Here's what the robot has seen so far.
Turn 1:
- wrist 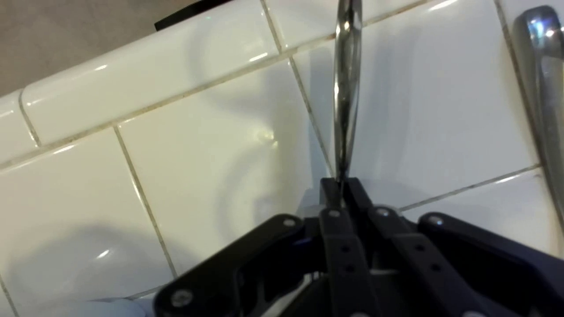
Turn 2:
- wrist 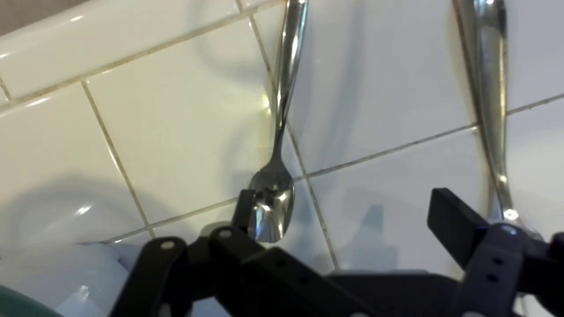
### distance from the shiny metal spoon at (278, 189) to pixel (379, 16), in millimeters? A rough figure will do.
120 mm

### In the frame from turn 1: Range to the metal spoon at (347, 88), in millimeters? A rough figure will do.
152 mm

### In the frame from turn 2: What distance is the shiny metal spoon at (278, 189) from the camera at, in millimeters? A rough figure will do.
205 mm

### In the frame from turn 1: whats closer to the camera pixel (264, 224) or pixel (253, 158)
pixel (264, 224)

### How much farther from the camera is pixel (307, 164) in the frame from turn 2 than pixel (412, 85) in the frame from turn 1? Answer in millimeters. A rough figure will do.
29 mm

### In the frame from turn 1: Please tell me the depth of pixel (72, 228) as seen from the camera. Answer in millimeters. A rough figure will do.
205 mm

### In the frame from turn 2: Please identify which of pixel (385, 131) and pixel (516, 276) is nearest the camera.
pixel (516, 276)

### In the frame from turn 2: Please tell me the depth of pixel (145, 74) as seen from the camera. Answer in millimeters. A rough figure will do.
200 mm

